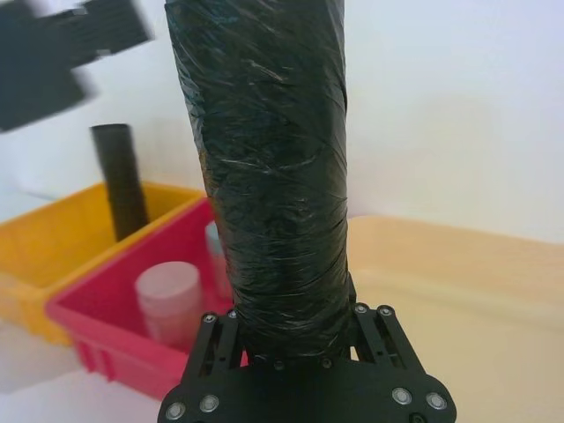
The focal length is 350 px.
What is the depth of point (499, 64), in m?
0.292
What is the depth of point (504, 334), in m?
0.332
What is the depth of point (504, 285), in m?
0.358
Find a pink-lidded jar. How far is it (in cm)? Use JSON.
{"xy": [169, 290], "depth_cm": 27.1}
